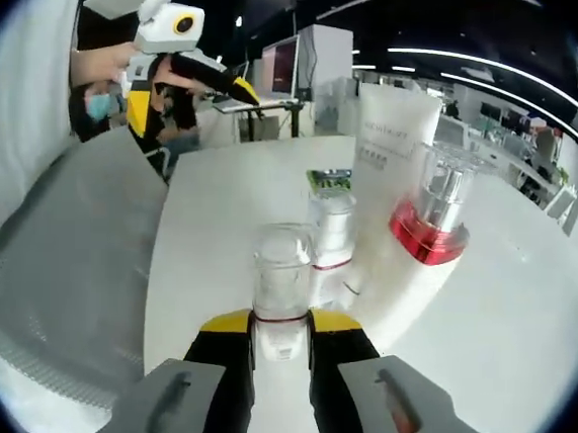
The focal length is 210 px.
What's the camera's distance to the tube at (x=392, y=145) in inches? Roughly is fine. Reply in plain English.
The tube at (x=392, y=145) appears at a camera distance of 4 in.
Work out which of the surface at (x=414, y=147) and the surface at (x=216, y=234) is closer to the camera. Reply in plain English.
From the camera's viewpoint, the closer of the surface at (x=414, y=147) and the surface at (x=216, y=234) is the surface at (x=414, y=147).
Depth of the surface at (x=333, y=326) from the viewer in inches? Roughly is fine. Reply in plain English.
The surface at (x=333, y=326) appears at a camera distance of 3 in.
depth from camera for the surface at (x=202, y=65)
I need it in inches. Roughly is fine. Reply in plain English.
Measured from the camera, the surface at (x=202, y=65) is 8 in away.
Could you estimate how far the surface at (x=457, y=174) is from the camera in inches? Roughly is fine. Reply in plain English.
Measured from the camera, the surface at (x=457, y=174) is 3 in away.
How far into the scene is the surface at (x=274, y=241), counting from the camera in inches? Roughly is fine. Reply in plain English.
Along the camera's viewing axis, the surface at (x=274, y=241) is 3 in out.
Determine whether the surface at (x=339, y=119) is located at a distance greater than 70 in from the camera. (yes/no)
Yes
